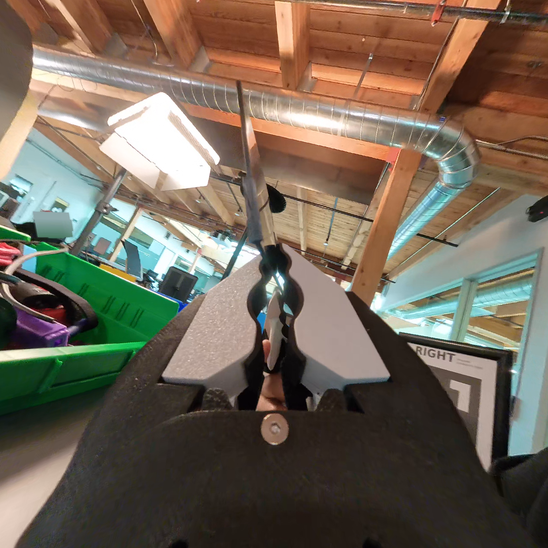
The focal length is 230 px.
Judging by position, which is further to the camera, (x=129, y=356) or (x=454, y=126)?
(x=454, y=126)

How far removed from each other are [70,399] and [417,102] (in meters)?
2.927

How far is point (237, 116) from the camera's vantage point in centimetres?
249.9

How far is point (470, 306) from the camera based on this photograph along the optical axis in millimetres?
2692

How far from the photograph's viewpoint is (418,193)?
3.177 metres

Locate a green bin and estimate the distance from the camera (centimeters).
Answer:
(89, 362), 18.5 centimeters

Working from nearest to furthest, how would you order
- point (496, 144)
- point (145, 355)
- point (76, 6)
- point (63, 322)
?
point (145, 355)
point (63, 322)
point (496, 144)
point (76, 6)

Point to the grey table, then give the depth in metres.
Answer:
(29,444), 0.145 metres

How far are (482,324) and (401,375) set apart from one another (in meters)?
4.989

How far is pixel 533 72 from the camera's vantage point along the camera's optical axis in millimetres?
1706

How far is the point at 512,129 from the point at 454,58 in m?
0.934

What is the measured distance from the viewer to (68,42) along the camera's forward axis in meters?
3.092

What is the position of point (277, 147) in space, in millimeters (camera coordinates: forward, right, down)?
(2547, 36, -1399)

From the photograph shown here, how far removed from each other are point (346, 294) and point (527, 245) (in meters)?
2.996

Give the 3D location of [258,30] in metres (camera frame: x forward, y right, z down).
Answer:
(2.188, -0.151, -2.319)

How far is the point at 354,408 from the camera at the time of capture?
0.059 m

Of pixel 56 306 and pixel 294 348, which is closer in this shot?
pixel 294 348

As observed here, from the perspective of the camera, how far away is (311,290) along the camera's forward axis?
0.096 m

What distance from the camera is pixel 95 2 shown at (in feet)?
8.369
